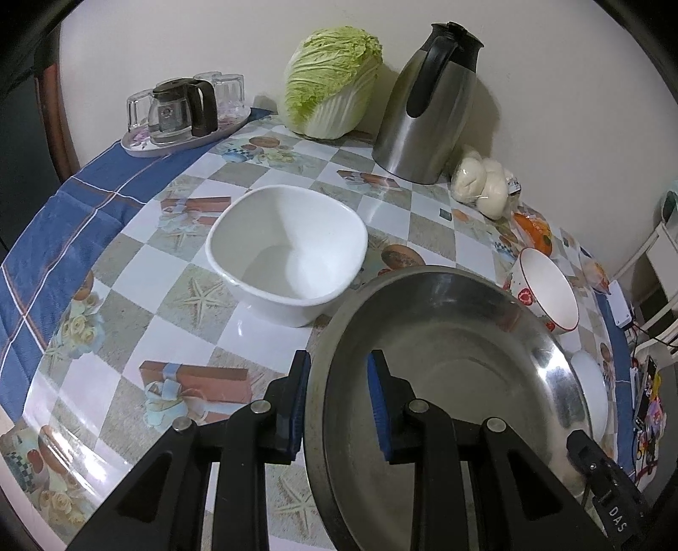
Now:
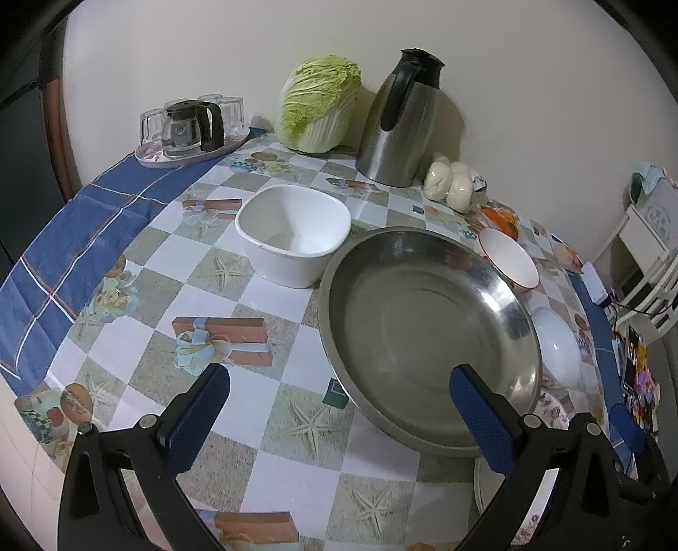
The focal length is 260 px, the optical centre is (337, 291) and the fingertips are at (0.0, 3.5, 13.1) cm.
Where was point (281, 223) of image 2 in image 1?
[275, 232]
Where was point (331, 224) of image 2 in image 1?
[340, 238]
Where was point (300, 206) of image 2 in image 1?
[300, 212]
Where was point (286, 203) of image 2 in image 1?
[283, 208]
